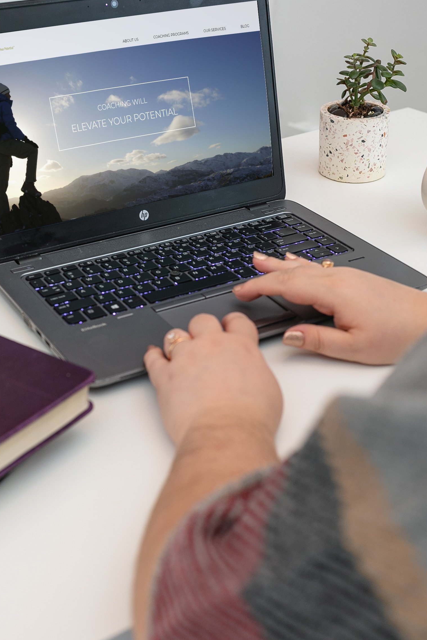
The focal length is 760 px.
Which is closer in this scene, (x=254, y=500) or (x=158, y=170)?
(x=254, y=500)

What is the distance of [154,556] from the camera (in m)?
0.42

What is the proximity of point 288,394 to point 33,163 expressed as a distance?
0.39 metres

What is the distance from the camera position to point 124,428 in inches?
24.2

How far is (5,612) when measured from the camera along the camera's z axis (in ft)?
1.50

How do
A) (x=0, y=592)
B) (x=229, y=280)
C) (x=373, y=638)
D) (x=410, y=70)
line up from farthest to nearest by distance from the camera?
(x=410, y=70)
(x=229, y=280)
(x=0, y=592)
(x=373, y=638)

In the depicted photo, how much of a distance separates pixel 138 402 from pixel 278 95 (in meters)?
2.28

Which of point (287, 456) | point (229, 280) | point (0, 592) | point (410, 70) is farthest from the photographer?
point (410, 70)

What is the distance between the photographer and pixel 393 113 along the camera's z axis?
1386mm

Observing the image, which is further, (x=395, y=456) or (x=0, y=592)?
(x=0, y=592)

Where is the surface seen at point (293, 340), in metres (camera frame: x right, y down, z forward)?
(0.07, 0.02, 0.69)

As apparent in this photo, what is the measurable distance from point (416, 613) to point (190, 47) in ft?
2.55

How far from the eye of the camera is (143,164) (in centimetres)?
90

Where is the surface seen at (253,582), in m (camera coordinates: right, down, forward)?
(0.02, 0.11, 0.31)

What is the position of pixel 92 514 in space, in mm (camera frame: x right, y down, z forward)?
(-86, 138, 530)

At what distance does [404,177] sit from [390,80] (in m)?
0.15

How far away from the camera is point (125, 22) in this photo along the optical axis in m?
0.87

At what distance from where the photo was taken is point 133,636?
0.44 meters

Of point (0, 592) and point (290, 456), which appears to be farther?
point (0, 592)

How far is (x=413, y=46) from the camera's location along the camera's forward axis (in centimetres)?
217

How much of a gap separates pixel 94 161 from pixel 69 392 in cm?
39

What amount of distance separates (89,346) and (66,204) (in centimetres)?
24

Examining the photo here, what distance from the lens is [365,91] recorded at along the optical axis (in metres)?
1.06
